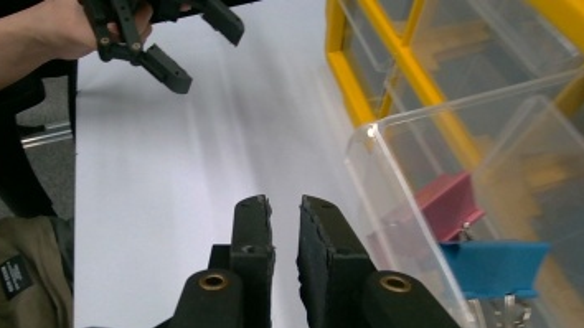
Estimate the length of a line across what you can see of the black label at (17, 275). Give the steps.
True size ≈ 2.8 cm
Endpoints: (2, 281), (27, 272)
Size in the image = √((27 − 2)² + (281 − 272)²) = 27 px
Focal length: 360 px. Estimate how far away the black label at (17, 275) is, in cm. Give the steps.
Distance from the camera = focal length × true size / size in the image = 360 × 2.8 / 27 = 37.3 cm
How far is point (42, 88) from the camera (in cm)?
43.9
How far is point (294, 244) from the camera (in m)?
0.33
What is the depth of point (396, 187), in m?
0.13
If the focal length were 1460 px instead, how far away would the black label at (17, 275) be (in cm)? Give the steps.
Distance from the camera = focal length × true size / size in the image = 1460 × 2.8 / 27 = 151.4 cm
